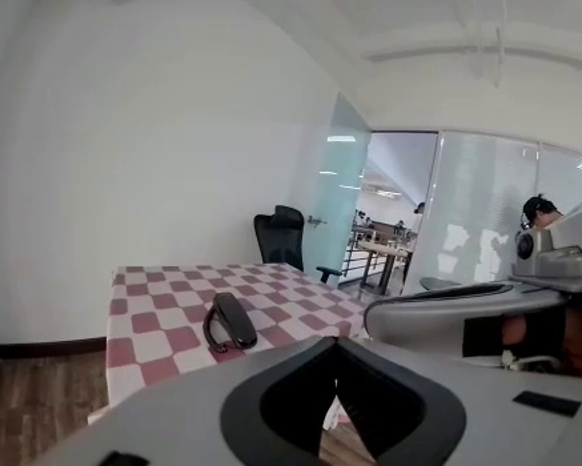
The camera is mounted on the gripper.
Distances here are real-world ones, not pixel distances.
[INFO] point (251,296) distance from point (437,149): 240 cm
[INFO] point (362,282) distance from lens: 332 cm
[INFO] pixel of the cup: Not in the image
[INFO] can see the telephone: Yes
